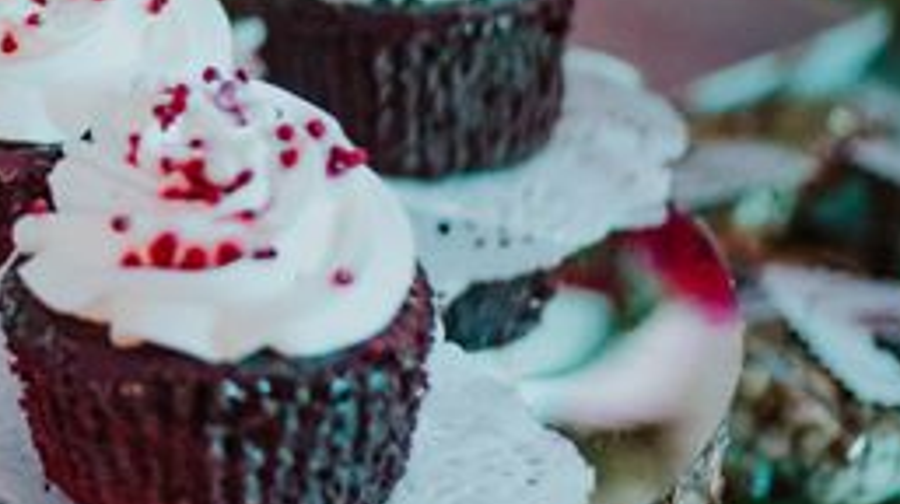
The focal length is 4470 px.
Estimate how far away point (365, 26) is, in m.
0.81
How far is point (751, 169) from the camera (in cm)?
89.7
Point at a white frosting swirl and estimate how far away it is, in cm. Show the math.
Position in the image: (222, 225)
Endpoints: (22, 218), (411, 246)
Apparent size = √((411 − 22)² + (246 − 218)²) = 390 px
Real size ≈ 6.0 cm
Depth = focal length × real size / apparent size = 4470 × 6.0 / 390 = 68.8 cm
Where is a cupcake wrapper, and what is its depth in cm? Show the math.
Position in the image: (218, 428)
Endpoints: (26, 418), (411, 442)
Apparent size = √((411 − 26)² + (442 − 418)²) = 386 px
Real size ≈ 5.9 cm
Depth = focal length × real size / apparent size = 4470 × 5.9 / 386 = 68.3 cm
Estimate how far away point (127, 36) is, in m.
0.76
